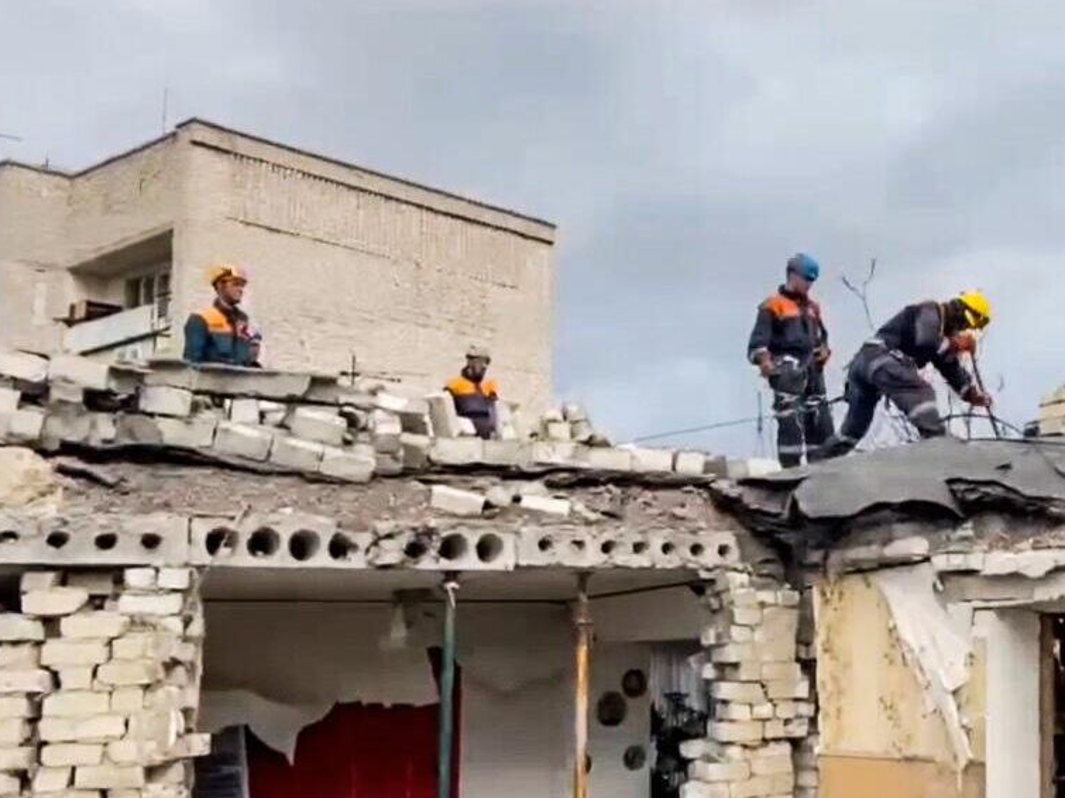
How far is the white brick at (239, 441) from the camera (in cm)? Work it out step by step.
Opposite edges: (214, 433), (270, 447)
Actual span: about 25.2 cm
Span in pixels = sqrt((270 - 214)^2 + (447 - 433)^2) = 58 px
Focal length: about 1510 px
Distance = focal length * actual span / span in pixels = 1510 * 25.2 / 58 = 656.1 cm
